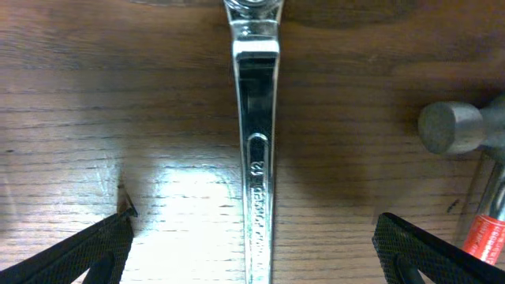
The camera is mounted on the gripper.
I need to know which of the hammer at (453, 129) and the steel wrench at (256, 118) is closer to the gripper fingertips.
Answer: the steel wrench
